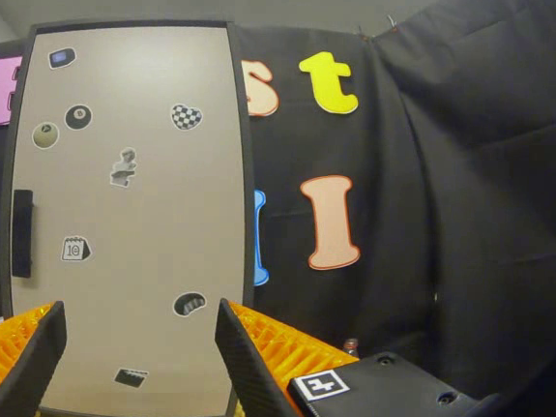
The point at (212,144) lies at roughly 46 centimetres from the camera.
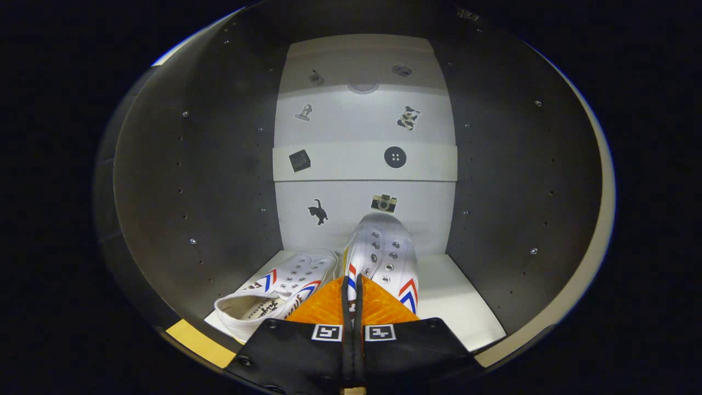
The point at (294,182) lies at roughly 32 centimetres from the camera.
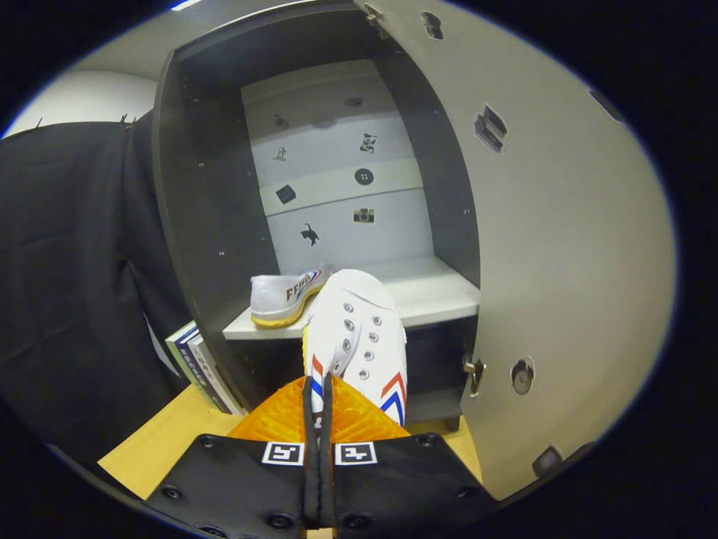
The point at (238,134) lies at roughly 41 centimetres from the camera.
